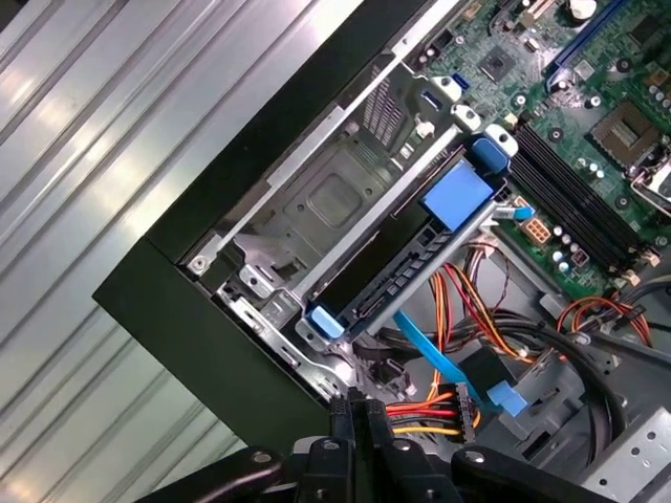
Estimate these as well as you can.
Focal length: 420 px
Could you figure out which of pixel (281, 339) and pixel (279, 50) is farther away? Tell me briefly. It's pixel (279, 50).
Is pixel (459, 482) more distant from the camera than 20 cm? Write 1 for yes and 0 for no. 0
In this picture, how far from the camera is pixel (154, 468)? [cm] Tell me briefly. I'd say 36.0 cm.
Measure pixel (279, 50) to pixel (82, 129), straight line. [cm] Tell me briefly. It's about 17.9 cm.
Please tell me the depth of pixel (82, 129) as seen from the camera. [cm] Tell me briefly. It's about 34.7 cm away.
